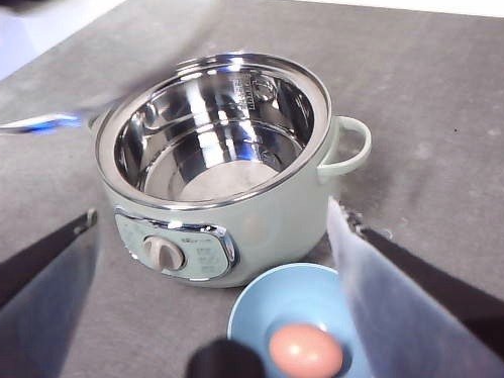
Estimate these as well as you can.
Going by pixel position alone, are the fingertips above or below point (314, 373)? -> above
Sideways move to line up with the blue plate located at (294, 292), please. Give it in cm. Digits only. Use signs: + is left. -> -6.7
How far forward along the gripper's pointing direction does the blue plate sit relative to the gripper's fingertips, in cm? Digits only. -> 20.6
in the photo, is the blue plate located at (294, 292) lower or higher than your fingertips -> lower
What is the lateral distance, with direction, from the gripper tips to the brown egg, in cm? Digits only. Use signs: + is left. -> -6.8
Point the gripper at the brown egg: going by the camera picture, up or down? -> down
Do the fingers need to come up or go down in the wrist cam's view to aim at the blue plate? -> down
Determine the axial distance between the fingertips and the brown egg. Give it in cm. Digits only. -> 15.5
